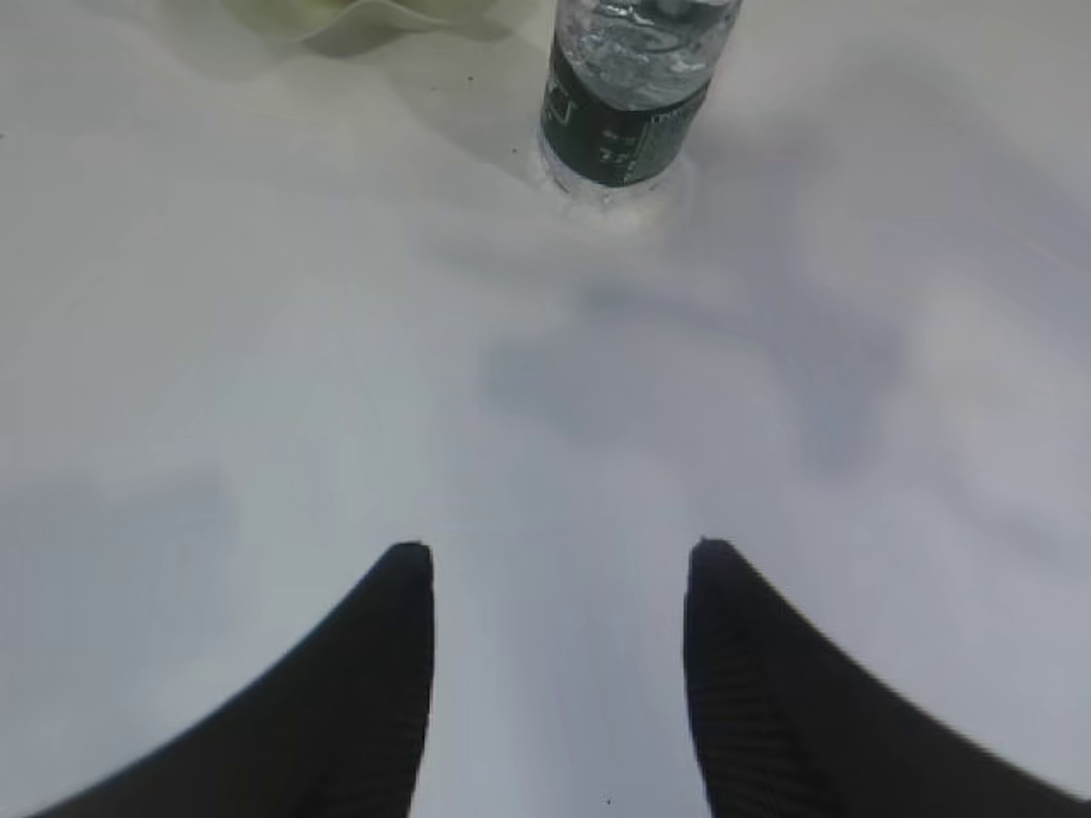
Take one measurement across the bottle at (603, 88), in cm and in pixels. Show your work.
True span ≈ 5.6 cm
Endpoints: (548, 80), (700, 104)
Span in pixels = √((700 - 548)² + (104 - 80)²) = 154 px
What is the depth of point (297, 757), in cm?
6.9
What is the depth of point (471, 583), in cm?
31.8
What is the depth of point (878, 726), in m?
0.074
